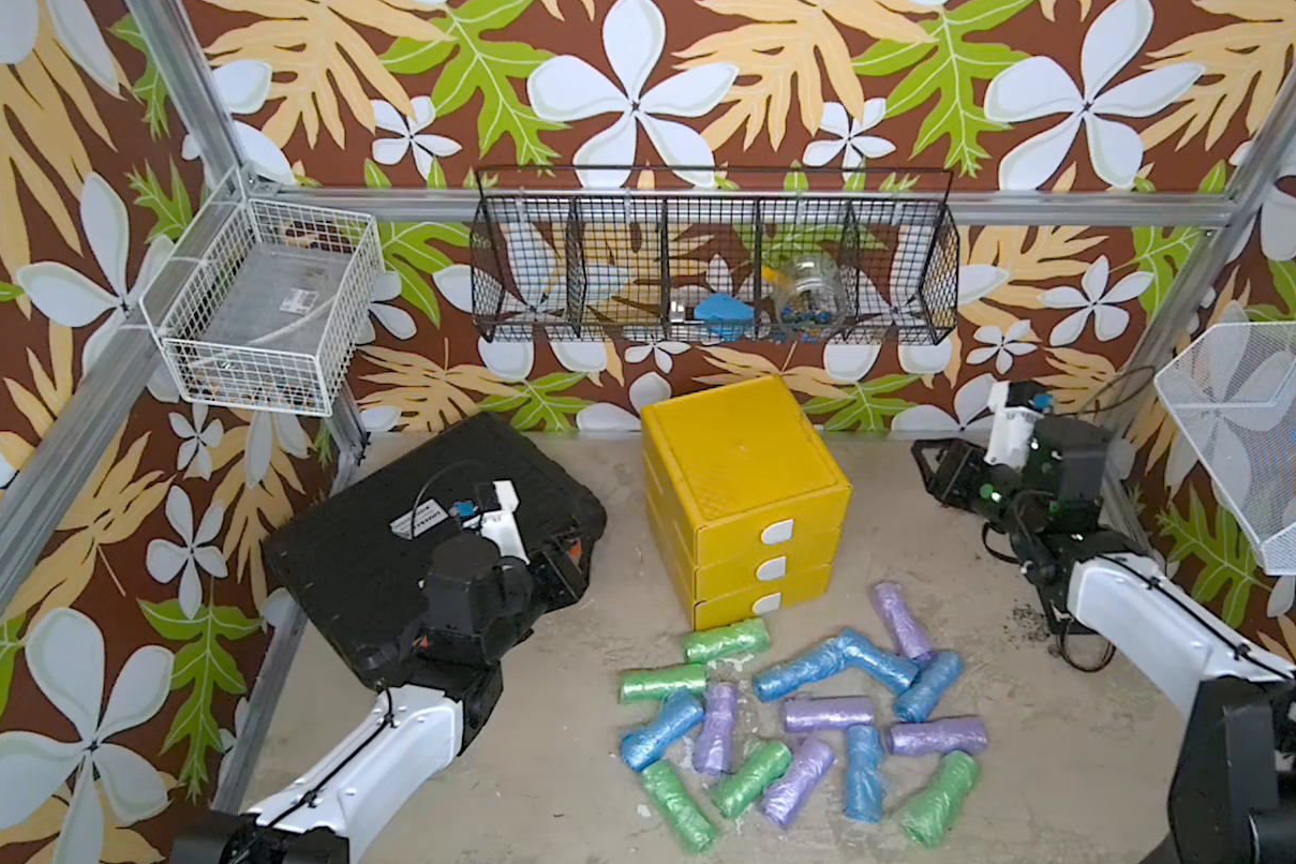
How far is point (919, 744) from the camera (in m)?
0.895
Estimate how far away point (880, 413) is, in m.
1.241
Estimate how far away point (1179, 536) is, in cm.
109.9
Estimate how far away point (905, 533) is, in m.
1.126
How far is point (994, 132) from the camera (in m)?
0.897
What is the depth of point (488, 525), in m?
0.765
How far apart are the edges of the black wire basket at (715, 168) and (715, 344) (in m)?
0.209
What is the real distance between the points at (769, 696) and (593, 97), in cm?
71.2
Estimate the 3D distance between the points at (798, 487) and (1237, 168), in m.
0.655
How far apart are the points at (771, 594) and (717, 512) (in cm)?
17.3
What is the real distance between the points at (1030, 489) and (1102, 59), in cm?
49.4
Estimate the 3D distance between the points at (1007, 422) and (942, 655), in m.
0.311
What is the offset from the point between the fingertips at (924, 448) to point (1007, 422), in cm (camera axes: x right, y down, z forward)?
5.8, -1.9, -9.1
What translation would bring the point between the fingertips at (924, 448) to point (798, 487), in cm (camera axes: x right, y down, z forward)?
-14.9, 4.5, -2.5
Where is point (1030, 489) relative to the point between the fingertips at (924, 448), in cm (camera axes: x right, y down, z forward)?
4.7, 5.3, -17.4
